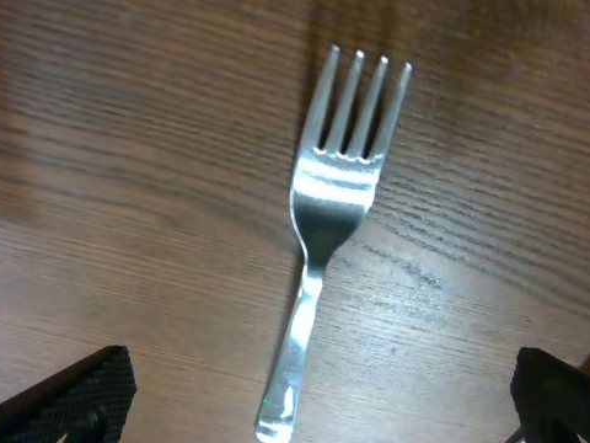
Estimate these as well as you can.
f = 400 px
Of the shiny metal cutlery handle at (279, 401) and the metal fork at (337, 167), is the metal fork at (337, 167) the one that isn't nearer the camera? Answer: No.
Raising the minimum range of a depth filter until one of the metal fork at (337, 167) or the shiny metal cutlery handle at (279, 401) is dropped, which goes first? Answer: The metal fork.
